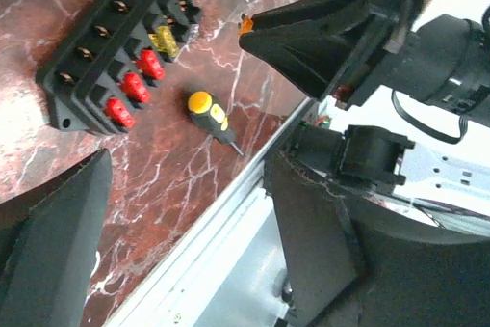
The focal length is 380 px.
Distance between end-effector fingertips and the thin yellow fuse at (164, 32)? Roughly 2.8 in
